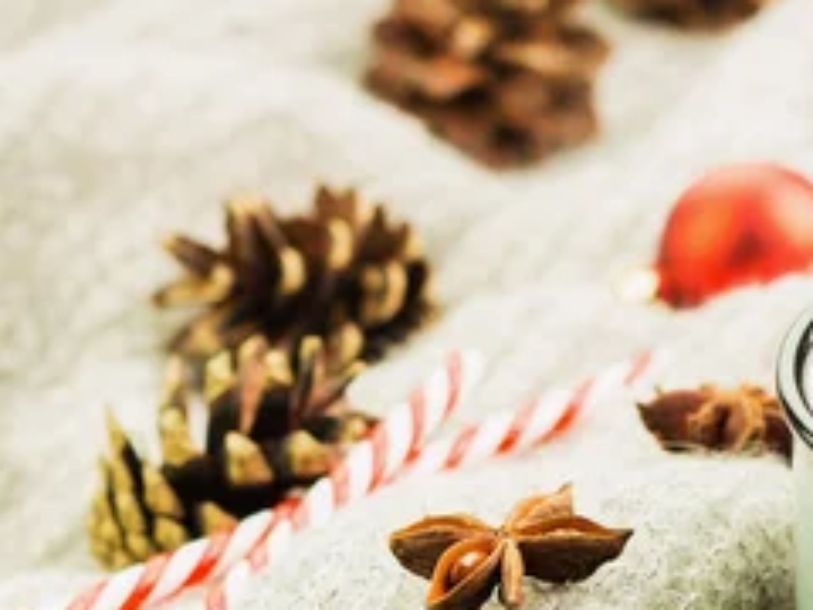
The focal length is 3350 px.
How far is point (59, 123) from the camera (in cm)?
59.5
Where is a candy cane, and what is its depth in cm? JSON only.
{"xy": [218, 601], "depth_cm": 45.4}
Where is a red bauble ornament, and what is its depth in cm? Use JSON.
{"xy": [746, 232], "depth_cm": 54.1}
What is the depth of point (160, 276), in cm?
59.4
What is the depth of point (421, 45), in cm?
66.0
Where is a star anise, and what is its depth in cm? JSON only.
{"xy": [503, 550], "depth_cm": 41.6}
